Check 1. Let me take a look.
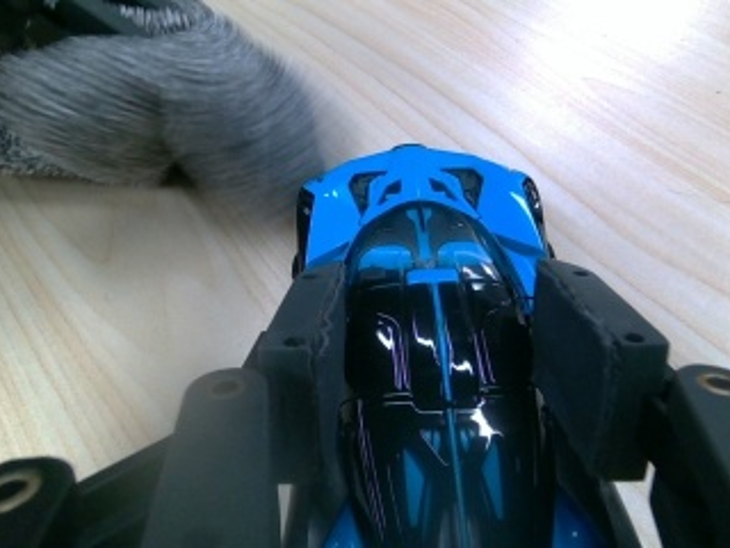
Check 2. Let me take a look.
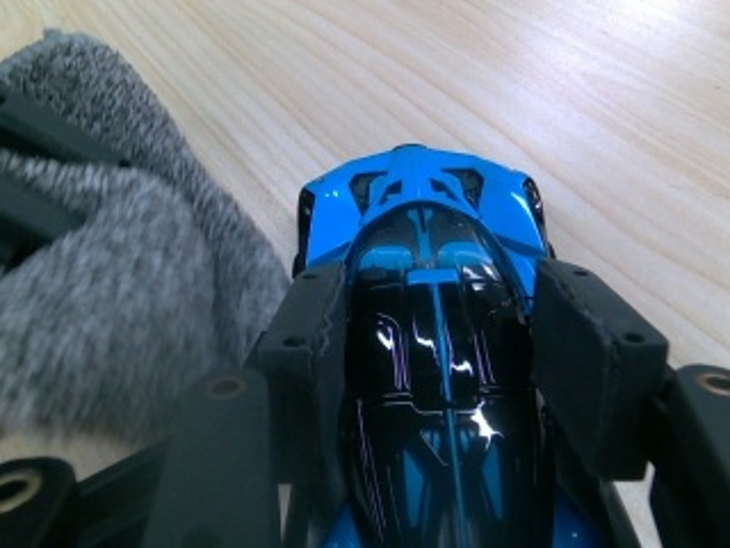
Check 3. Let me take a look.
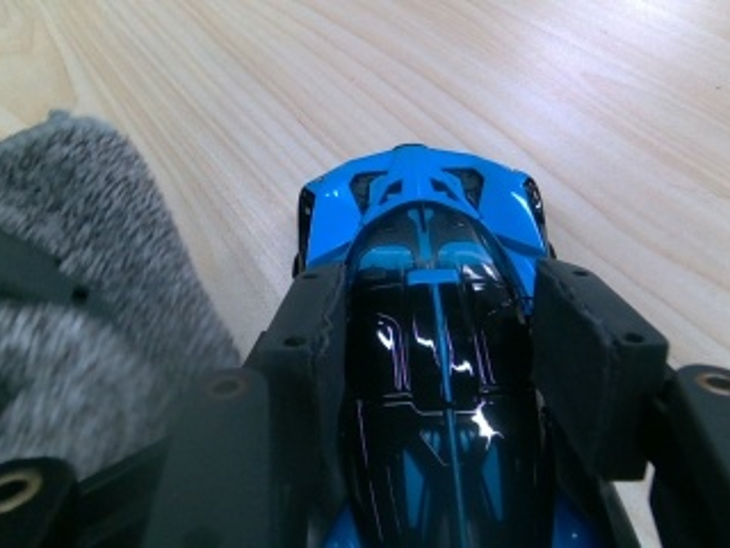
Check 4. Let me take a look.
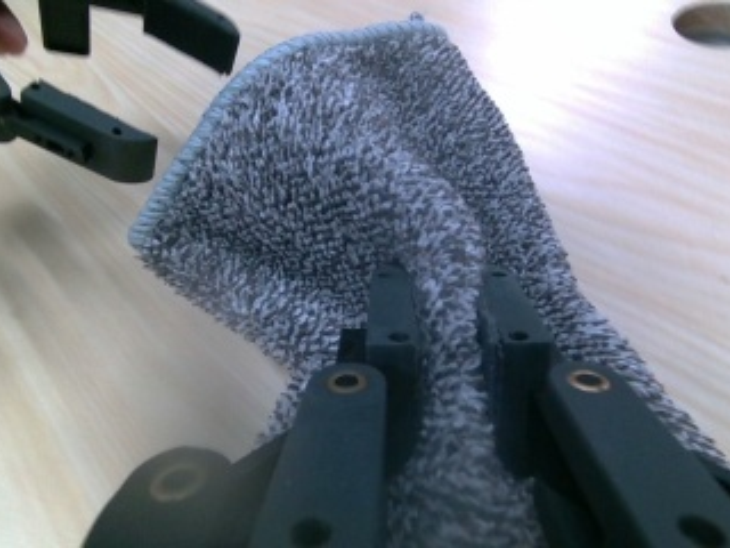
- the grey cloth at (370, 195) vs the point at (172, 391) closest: grey cloth at (370, 195)
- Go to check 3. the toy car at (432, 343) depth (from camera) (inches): 4
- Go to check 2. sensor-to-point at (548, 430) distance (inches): 3
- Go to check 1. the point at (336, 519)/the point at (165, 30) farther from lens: point at (165, 30)
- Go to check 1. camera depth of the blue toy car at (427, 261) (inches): 4
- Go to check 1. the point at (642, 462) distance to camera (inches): 3
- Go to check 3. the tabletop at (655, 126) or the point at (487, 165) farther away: tabletop at (655, 126)
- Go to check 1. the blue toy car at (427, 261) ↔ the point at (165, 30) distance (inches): 5
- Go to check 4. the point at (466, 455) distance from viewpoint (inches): 3
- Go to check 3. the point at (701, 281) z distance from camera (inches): 5
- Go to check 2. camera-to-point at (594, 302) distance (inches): 3
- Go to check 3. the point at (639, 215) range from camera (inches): 6
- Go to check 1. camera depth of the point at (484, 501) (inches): 3
